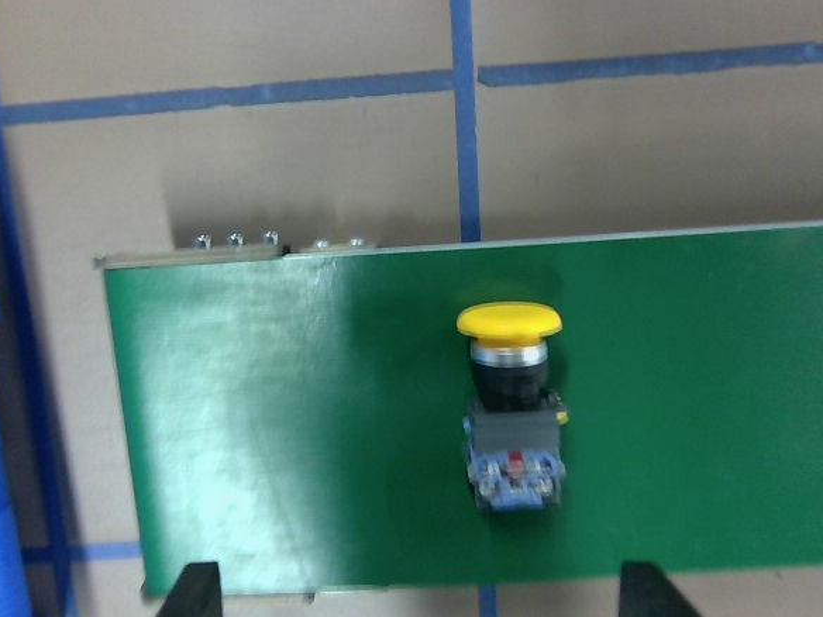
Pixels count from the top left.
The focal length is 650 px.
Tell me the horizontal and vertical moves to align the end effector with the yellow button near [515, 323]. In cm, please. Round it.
It needs 4 cm to the right and 5 cm up.
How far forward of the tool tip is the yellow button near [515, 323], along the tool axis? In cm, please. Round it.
Close to 11 cm.
